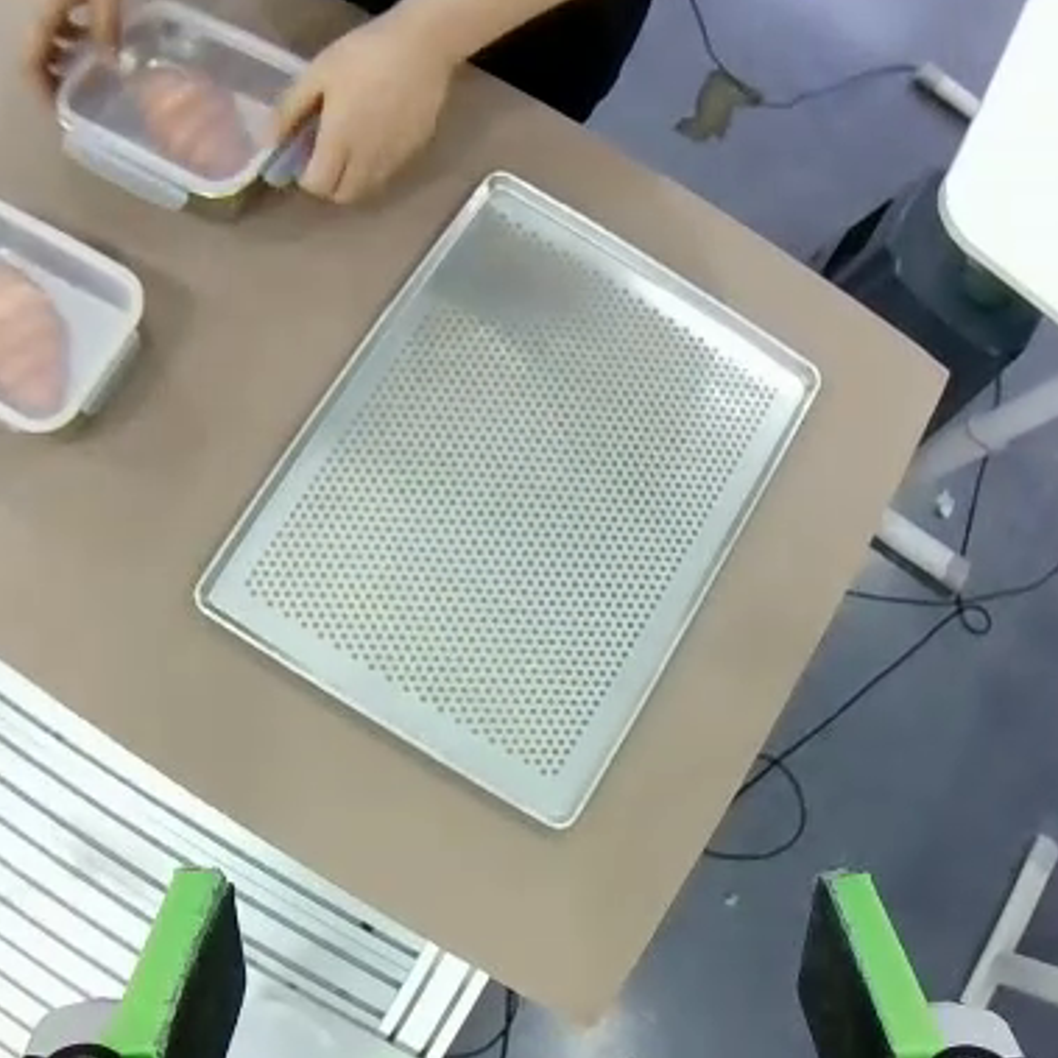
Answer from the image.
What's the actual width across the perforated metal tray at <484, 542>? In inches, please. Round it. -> about 12in
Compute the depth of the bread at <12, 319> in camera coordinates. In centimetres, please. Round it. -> about 68cm
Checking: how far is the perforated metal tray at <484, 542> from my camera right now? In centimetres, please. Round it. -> about 71cm
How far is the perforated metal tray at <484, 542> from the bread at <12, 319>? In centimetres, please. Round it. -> about 40cm
